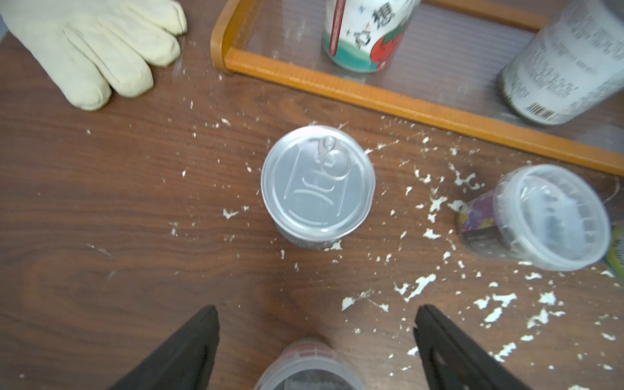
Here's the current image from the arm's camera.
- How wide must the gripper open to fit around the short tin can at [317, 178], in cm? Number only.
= 7.5
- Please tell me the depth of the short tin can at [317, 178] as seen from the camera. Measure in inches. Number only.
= 5.7
